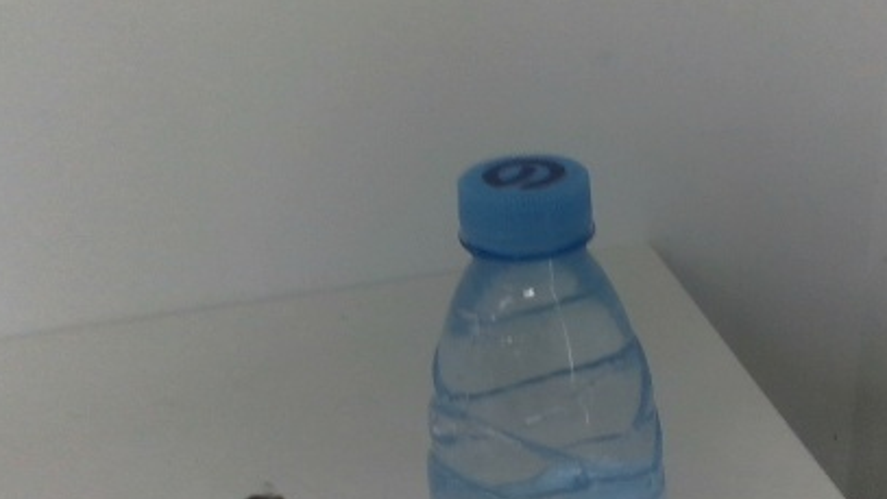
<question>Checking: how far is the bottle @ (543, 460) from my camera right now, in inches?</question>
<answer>9.5 in</answer>
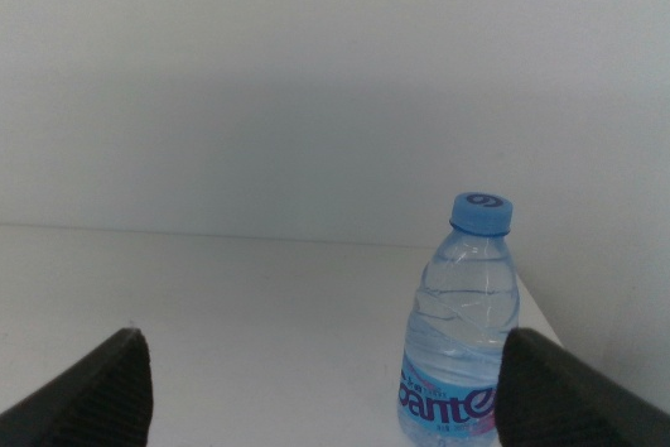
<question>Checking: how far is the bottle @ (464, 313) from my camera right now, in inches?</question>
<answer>12.7 in</answer>
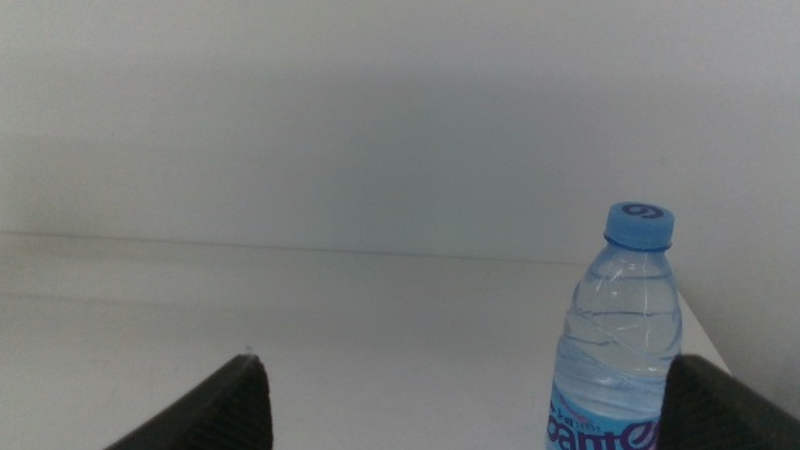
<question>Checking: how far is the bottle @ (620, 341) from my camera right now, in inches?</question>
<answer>12.8 in</answer>
